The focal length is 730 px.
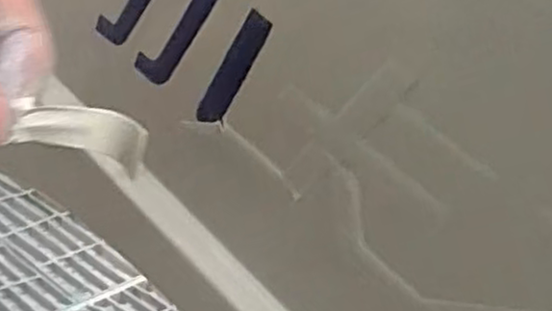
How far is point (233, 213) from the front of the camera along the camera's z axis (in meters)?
0.25

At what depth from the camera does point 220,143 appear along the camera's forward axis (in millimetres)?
243

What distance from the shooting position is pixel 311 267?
0.23m

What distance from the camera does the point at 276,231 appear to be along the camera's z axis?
24.0 cm

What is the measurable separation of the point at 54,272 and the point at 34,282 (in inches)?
2.71

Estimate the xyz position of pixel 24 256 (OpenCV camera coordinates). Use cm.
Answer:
(-63.4, 25.5, 178.6)

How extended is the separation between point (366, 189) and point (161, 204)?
0.08 metres

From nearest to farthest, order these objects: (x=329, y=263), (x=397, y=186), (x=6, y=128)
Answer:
(x=6, y=128) → (x=397, y=186) → (x=329, y=263)

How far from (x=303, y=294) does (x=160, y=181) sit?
0.07m

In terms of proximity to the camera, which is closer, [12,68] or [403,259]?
[12,68]

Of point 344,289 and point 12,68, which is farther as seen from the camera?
point 344,289

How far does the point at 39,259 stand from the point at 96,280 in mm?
167

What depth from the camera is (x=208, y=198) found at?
0.25m

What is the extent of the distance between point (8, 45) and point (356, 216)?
0.364 feet

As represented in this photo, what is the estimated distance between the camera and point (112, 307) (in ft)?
5.26

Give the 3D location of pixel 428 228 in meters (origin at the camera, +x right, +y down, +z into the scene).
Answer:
(0.042, 0.020, 0.207)

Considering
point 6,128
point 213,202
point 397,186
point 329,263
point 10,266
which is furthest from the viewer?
point 10,266

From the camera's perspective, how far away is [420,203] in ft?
0.68

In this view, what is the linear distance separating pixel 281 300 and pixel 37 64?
0.12 m

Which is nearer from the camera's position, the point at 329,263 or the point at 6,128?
the point at 6,128

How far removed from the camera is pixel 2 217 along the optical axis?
1964 millimetres

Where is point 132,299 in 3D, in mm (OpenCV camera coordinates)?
(-325, 326, 1618)

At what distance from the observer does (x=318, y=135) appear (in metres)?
0.22
